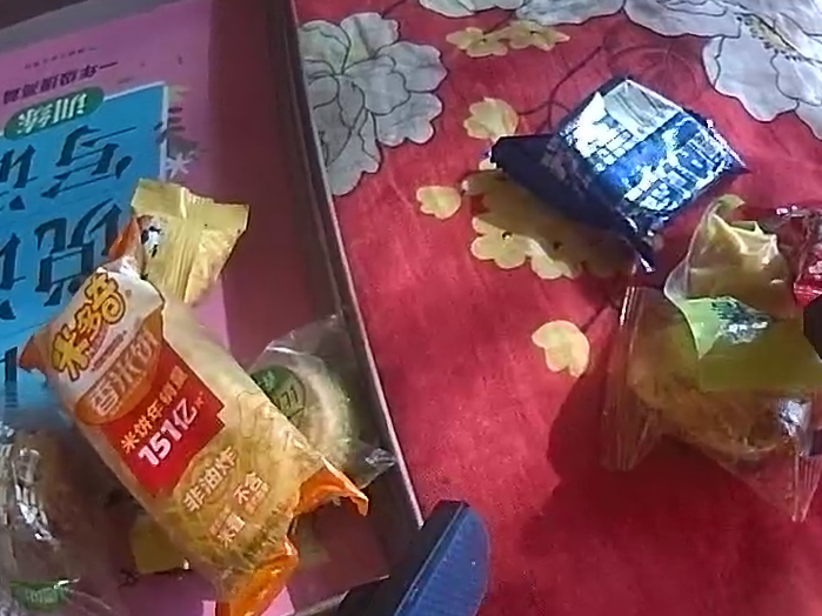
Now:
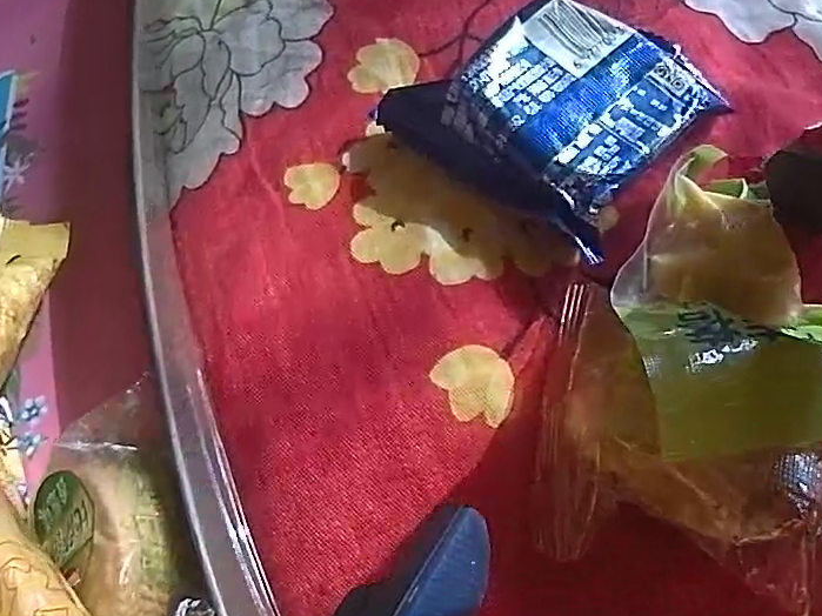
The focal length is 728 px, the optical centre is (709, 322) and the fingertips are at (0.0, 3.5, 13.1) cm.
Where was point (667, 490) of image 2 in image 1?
[698, 420]
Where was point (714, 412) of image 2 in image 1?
[733, 366]
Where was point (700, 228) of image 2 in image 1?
[725, 251]
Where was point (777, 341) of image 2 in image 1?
[777, 323]
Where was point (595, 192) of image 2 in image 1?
[652, 221]
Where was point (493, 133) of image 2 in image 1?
[581, 175]
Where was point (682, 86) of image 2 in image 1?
[713, 151]
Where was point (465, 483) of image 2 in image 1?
[553, 413]
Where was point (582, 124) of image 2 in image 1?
[644, 173]
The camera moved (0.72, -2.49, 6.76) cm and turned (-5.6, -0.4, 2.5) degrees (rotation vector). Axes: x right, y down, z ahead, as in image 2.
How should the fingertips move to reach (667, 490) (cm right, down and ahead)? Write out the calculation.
Same point in image 1: (698, 420)
Lens distortion: small
Corrected for the turn = (698, 420) rotated by (5.6, 0.4, -2.5) degrees = (706, 349)
Parallax in y = 349 - 490 = -141 px
Pixels from centre = 349 - 322 = 27 px
Depth = (focal length · move down - pixels from centre · move ahead) / parallax = (728 · (-2.49) - 27 · 6.76) / (-141) = (-1812.72 - 182.52) / (-141) = -1995.24 / (-141) = 14.2 cm
Right of the camera = (x - centre x) · depth / focal length = (667 - 709) · 14.2 / 728 = -0.8 cm
Down from the camera = (y - centre y) · depth / focal length = (490 - 322) · 14.2 / 728 = 3.3 cm
Offset = (right, down, depth) - fingertips = (-0.8, 3.3, 14.2) - (0.0, 3.5, 13.1) = (-0.8, -0.2, 1.1) cm
If I closed now, would that point be between the fingertips? maybe
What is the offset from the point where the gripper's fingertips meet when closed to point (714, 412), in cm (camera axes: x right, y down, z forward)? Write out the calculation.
Same point in image 1: (733, 366)
Lens distortion: small
Corrected for the turn = (733, 366) rotated by (5.6, 0.4, -2.5) degrees = (738, 294)
Parallax in y = 294 - 412 = -118 px
Pixels from centre = 294 - 322 = -28 px
Depth = (focal length · move down - pixels from centre · move ahead) / parallax = (728 · (-2.49) - (-28) · 6.76) / (-118) = (-1812.72 - (-189.28)) / (-118) = -1623.44 / (-118) = 13.8 cm
Right of the camera = (x - centre x) · depth / focal length = (714 - 709) · 13.8 / 728 = 0.1 cm
Down from the camera = (y - centre y) · depth / focal length = (412 - 322) · 13.8 / 728 = 1.7 cm
Offset = (right, down, depth) - fingertips = (0.1, 1.7, 13.8) - (0.0, 3.5, 13.1) = (0.1, -1.8, 0.7) cm
If I closed now, would that point be between the fingertips? maybe
